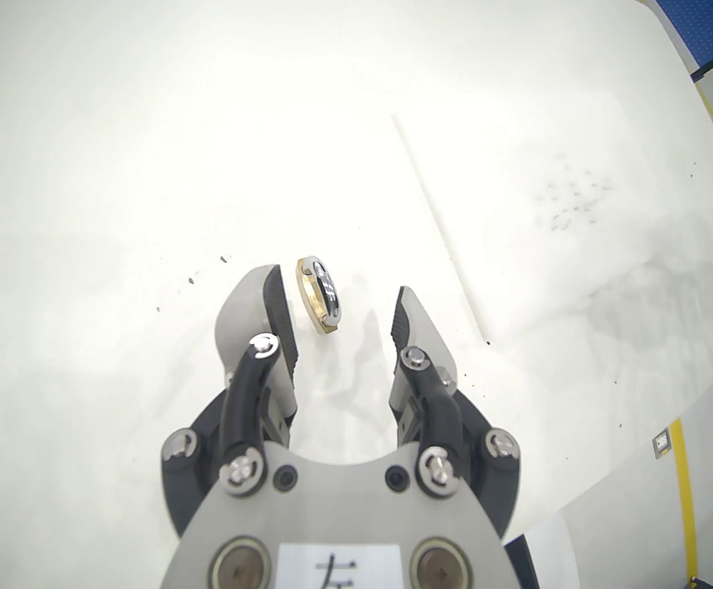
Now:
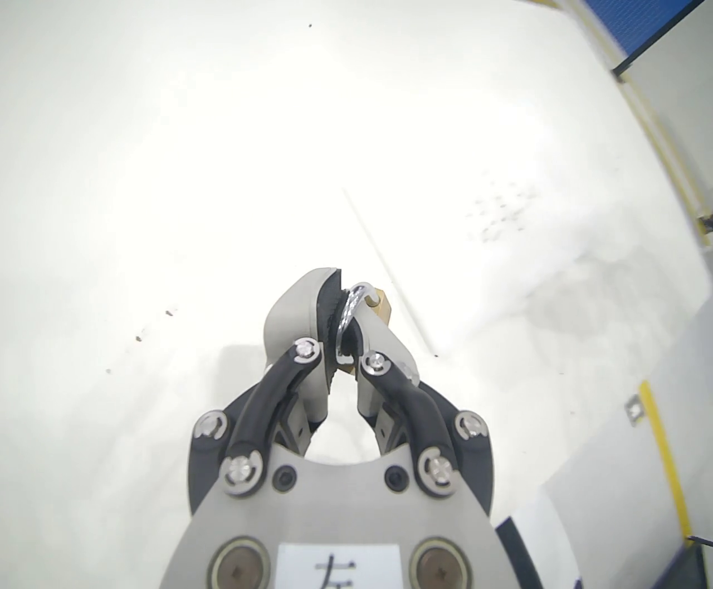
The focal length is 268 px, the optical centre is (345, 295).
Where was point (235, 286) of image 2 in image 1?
[290, 242]
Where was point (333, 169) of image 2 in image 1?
[401, 132]
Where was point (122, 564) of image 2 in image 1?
[147, 507]
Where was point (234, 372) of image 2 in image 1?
hidden
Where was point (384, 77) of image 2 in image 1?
[462, 43]
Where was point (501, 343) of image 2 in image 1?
[557, 340]
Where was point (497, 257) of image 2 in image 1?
[564, 248]
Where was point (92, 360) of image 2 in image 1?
[143, 298]
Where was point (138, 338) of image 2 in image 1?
[190, 281]
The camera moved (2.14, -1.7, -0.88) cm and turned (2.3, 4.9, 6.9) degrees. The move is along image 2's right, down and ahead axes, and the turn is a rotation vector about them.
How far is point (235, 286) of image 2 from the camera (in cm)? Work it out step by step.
In image 1: (290, 242)
Lens distortion: small
Without the rotation = (290, 242) rotated by (-2.3, -4.9, -6.9) degrees = (261, 260)
Shift in x = 261 - 235 = 26 px
Pixels from centre = 261 - 345 = -84 px
Depth = (focal length × move right - pixels from centre × move ahead) / shift = (268 × 2.14 - (-84) × (-0.88)) / 26 = (573.52 - 73.92) / 26 = 499.6 / 26 = 19.2 cm
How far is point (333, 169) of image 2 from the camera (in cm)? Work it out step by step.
In image 1: (401, 132)
Lens distortion: small
Without the rotation = (401, 132) rotated by (-2.3, -4.9, -6.9) degrees = (358, 144)
Shift in x = 358 - 333 = 25 px
Pixels from centre = 358 - 345 = 13 px
Depth = (focal length × move right - pixels from centre × move ahead) / shift = (268 × 2.14 - 13 × (-0.88)) / 25 = (573.52 - (-11.44)) / 25 = 584.96 / 25 = 23.4 cm
